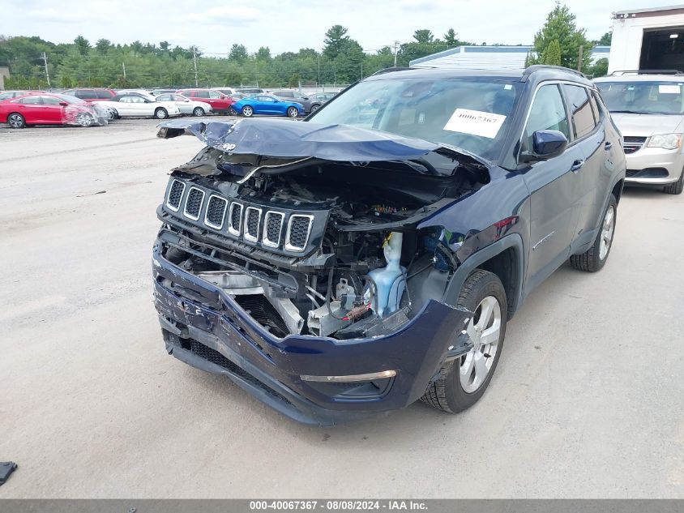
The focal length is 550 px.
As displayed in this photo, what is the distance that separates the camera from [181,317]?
9.88 ft

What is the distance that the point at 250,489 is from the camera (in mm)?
2580

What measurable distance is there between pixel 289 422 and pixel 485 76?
2768 millimetres

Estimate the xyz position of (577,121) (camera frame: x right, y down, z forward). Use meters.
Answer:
(1.96, -1.12, 4.57)

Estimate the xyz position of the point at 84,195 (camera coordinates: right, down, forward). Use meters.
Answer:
(-4.25, -1.00, 9.10)

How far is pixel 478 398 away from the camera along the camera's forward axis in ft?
10.7

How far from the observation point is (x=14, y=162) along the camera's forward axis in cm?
1279

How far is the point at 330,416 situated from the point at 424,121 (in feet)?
7.27

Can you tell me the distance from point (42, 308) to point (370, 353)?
11.0 feet

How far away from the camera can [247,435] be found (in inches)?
117

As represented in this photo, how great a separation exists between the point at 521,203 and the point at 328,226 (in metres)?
1.31

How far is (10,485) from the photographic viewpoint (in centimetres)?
261

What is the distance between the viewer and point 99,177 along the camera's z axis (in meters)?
10.8

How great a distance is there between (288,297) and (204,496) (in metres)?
1.00

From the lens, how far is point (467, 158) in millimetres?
2925

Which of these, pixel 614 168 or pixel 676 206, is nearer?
pixel 614 168

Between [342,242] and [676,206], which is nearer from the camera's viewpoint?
[342,242]

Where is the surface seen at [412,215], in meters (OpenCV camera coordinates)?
(0.36, -0.21, 2.79)

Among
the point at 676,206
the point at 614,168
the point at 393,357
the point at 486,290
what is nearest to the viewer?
the point at 393,357

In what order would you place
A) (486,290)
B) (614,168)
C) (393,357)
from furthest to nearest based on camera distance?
1. (614,168)
2. (486,290)
3. (393,357)

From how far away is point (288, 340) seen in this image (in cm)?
249

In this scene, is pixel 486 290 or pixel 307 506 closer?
pixel 307 506

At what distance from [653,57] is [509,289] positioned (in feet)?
90.3
